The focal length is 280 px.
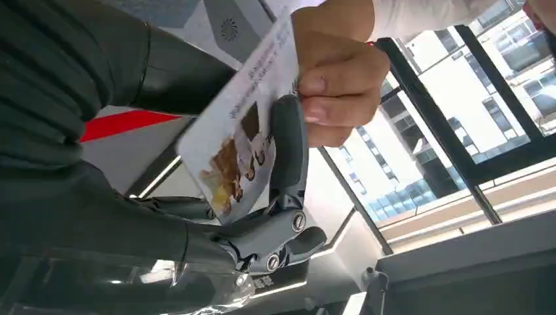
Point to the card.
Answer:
[239, 140]

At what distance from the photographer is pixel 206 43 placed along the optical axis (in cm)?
222.0
